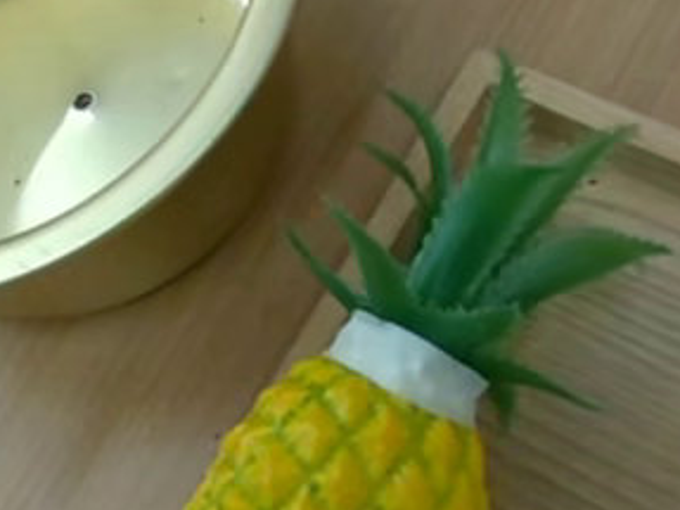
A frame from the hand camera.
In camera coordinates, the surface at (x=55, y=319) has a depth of 26cm.
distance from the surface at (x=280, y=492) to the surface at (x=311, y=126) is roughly 13cm
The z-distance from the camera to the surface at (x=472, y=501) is 17cm.
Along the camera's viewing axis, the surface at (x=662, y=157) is 22cm out.
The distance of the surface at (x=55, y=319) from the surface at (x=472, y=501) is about 14cm.
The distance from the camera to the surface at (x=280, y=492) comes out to 16cm.
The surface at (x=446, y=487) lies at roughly 17cm from the camera.
